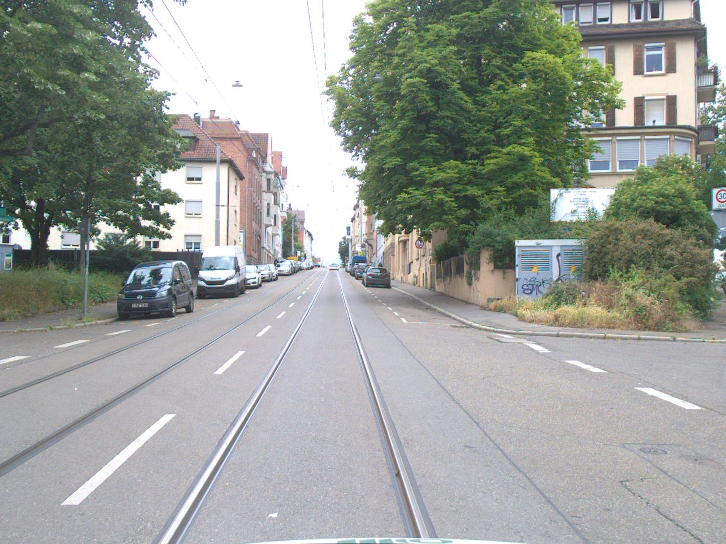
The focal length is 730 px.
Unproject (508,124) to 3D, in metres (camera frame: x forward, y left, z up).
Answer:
(31.36, -6.22, 6.01)

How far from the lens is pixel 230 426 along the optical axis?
7.20m

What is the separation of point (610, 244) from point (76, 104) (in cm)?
1648

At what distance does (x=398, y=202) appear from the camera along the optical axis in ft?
110

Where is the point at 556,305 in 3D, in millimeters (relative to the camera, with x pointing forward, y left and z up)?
(22278, -5858, -977)

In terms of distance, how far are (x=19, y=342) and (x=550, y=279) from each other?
17577 millimetres

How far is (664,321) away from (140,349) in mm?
13987

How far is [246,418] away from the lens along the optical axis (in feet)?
25.3

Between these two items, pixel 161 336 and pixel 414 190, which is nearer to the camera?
pixel 161 336

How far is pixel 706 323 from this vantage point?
80.3 ft

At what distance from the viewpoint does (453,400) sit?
8.85 m

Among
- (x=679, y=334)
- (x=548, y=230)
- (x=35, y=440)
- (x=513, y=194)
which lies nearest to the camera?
(x=35, y=440)

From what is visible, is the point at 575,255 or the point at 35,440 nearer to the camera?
the point at 35,440

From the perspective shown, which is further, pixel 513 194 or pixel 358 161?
pixel 358 161

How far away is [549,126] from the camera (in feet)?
112

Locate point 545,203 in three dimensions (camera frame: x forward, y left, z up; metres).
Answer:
(28.27, -7.01, 2.53)

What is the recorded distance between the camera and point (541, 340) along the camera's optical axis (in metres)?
16.8

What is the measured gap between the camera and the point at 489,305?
2768 centimetres

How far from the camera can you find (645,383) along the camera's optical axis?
424 inches

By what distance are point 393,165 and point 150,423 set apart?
24.9 meters

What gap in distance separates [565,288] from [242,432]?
57.3 ft

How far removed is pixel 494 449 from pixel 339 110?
31211 mm

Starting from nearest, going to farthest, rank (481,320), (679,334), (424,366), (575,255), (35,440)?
(35,440), (424,366), (679,334), (481,320), (575,255)
